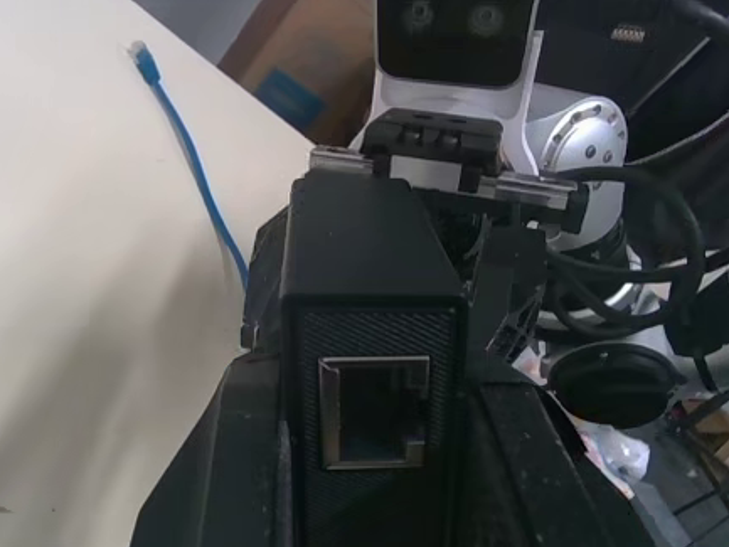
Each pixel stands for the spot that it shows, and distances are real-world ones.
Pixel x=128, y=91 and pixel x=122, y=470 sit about 0.315 metres from each other.
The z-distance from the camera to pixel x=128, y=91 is 0.454 metres.
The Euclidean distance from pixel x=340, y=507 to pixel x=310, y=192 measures 0.056 metres.
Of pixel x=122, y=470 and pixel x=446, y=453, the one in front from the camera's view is pixel x=446, y=453.
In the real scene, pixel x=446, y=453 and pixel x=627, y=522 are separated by 0.021 metres, point to point.
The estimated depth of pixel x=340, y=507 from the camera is 0.078 metres.
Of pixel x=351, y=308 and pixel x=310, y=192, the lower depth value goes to pixel x=351, y=308.
